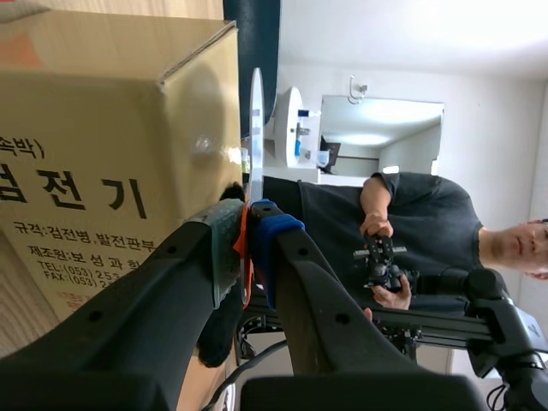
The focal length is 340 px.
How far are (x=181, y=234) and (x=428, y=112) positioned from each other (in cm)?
298.8

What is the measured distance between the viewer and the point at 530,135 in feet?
8.30

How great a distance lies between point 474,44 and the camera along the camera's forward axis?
208.9 cm

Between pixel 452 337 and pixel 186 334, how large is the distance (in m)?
0.94

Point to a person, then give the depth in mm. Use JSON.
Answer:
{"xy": [385, 232], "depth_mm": 902}

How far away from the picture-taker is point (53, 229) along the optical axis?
156 millimetres

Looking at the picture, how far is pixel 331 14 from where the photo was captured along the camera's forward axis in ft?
6.38

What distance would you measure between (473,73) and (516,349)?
238.6 centimetres

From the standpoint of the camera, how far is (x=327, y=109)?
289.0cm

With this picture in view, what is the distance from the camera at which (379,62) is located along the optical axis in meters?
2.54

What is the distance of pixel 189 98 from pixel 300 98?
2695mm

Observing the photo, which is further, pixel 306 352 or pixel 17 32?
pixel 17 32

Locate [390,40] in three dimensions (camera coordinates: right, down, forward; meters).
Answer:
(0.726, -1.069, 2.176)

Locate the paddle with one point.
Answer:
(255, 128)

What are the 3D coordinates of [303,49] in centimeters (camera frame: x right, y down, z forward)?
(17.9, -114.1, 246.4)

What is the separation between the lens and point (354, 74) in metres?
2.69

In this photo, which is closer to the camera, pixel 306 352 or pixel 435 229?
pixel 306 352

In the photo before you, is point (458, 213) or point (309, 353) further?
point (458, 213)

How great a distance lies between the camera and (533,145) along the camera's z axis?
2.53 m
